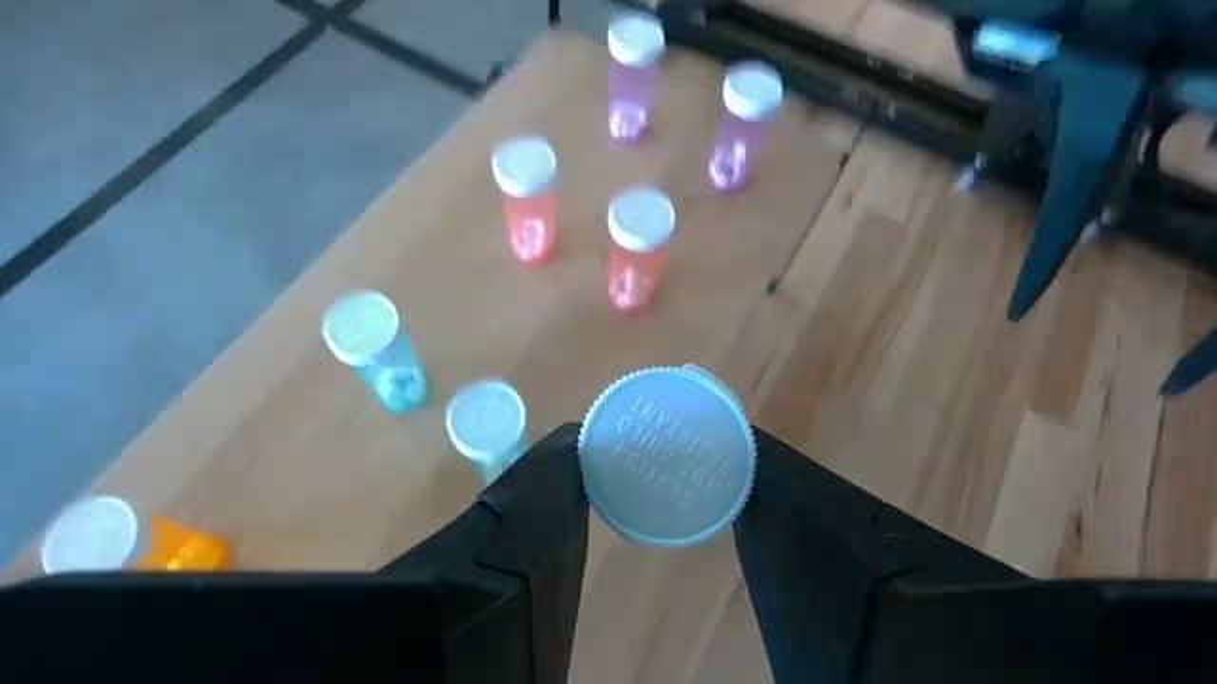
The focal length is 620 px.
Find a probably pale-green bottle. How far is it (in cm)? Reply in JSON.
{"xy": [664, 456], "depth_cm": 9.0}
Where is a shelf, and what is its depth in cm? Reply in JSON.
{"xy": [913, 361], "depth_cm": 45.9}
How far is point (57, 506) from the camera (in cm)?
118.4
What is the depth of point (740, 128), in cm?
29.5
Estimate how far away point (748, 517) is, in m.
0.092
